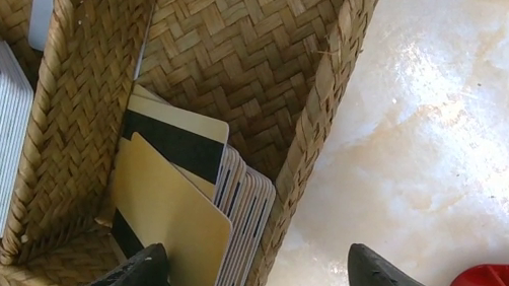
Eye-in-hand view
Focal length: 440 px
Looking at the image, how far left or right of the fingertips is the brown woven tray near [249, 13]? (Unit: centimetres)
Left by 0.4 centimeters
How far ahead of your fingertips is the brown woven tray near [249, 13], counting only the way the gripper faces?
A) 9.3 centimeters
B) 35.2 centimeters
C) 18.1 centimeters
A
